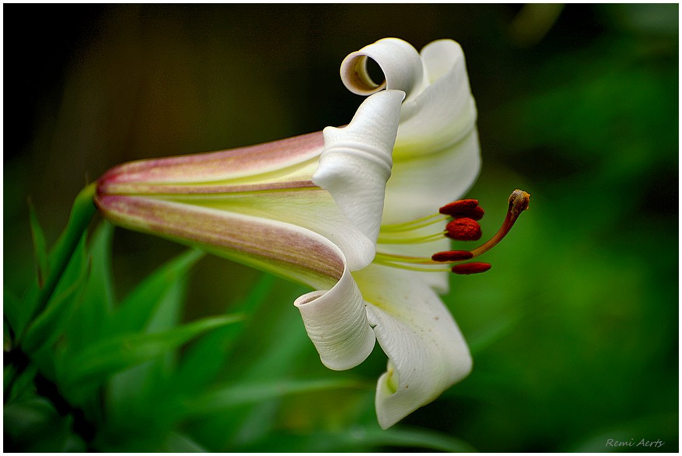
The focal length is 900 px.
(1) How far does the white curled petal @ [300, 215] sit from the narrow pointed leaf @ [262, 392]?
Solution: The 3D distance between the narrow pointed leaf @ [262, 392] and the white curled petal @ [300, 215] comes to 10.1 centimeters.
(2) State how much farther from the camera the narrow pointed leaf @ [262, 392] is than the lily petal @ [232, 237].
Solution: From the camera, the narrow pointed leaf @ [262, 392] is more distant than the lily petal @ [232, 237] by 6.3 centimeters.
(3) the camera and point [328, 177] more than 40 centimeters apart? Reply YES or NO.
Solution: NO
(4) Give me the range from the camera to the white curled petal @ [300, 215].
Solution: From where the picture was taken, the white curled petal @ [300, 215] is about 30.7 centimeters away.
(5) What is the distance between the camera and point [347, 240]?
Solution: The distance between the lens and point [347, 240] is 29.8 centimeters.
